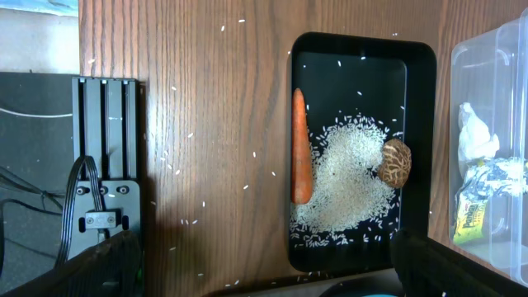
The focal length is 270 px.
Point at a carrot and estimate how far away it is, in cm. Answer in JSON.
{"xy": [301, 156], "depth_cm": 31.1}
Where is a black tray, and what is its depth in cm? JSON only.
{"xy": [393, 75], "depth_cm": 35.4}
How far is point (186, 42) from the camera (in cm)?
29.8
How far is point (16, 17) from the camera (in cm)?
28.2
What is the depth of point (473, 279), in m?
0.06
